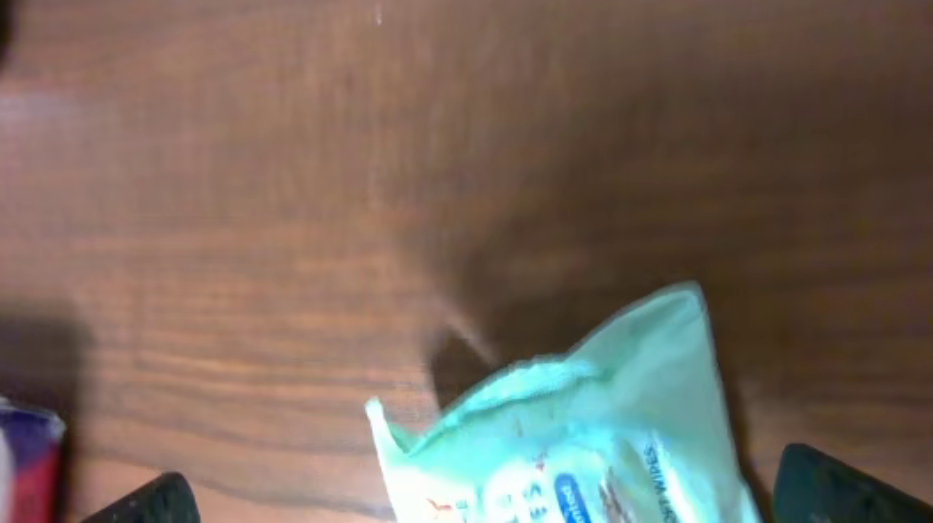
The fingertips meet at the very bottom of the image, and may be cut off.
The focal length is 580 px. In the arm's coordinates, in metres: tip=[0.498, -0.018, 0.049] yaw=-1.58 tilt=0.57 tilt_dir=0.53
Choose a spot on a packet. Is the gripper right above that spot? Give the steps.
Packet: pixel (570, 491)
Where the gripper would land: (503, 479)
Gap right in the image ≈ 0.013 m
Gap up in the image ≈ -0.001 m
Image right, in the arm's axes = (cos(yaw), sin(yaw)) = (cos(-1.58), sin(-1.58)) = (-0.009, -1.000)
Image up, in the arm's axes = (-sin(yaw), cos(yaw)) = (1.000, -0.009)
Move = gap right × image right + gap up × image up = 0.013 × (-0.009, -1.000) + (-0.001) × (1.000, -0.009) = (-0.001, -0.013) m
Target = tip + move = (0.498, -0.018) + (-0.001, -0.013) = (0.497, -0.031) m
Length of the move = √((-0.001)² + (-0.013)²) = 0.013 m
Lined up (within 0.02 m)? 0.013 < 0.02, so yes
